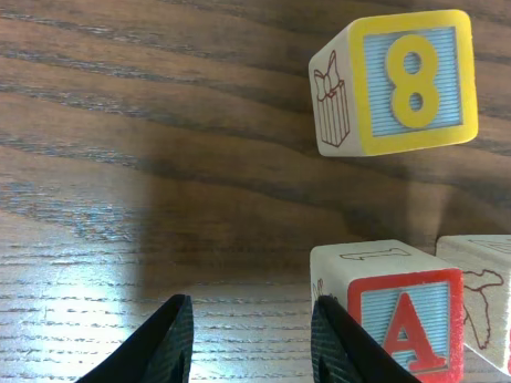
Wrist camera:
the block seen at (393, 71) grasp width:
1.6 in
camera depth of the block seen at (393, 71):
3.1 in
